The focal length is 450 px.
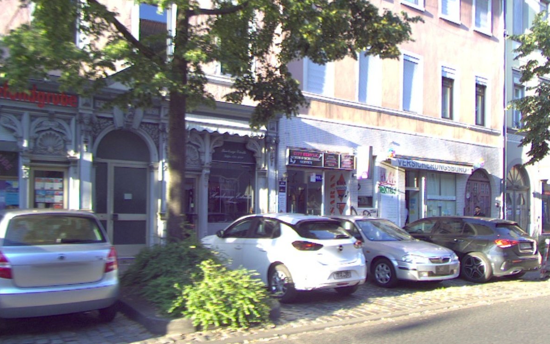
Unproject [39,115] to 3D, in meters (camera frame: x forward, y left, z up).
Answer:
(10.89, 5.81, 1.33)

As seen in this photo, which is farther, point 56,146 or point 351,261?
point 56,146

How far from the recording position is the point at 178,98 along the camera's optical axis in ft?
24.3

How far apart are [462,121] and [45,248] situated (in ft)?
63.9

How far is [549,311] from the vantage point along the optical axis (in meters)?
7.23

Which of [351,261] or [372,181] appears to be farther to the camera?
[372,181]

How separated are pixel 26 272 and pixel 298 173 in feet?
47.8

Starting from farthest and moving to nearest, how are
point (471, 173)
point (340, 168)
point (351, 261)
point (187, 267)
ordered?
point (471, 173) > point (340, 168) > point (351, 261) > point (187, 267)

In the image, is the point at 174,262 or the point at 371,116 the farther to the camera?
the point at 371,116

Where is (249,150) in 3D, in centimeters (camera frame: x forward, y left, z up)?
(1464, 84, 65)

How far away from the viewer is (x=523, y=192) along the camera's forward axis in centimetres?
2436

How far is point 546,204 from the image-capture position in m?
32.2

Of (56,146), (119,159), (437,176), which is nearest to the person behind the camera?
(56,146)

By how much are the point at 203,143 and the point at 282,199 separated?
3271 mm

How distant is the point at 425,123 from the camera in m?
19.5

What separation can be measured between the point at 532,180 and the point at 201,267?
902 inches

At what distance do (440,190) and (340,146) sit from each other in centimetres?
608

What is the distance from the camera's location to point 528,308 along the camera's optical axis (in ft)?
24.1

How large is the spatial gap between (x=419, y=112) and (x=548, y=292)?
11206mm

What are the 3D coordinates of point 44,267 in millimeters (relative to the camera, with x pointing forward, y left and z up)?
(5133, 2736, -1086)

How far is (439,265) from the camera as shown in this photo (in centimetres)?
912

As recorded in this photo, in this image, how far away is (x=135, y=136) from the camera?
41.2 feet

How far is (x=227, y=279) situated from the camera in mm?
6389
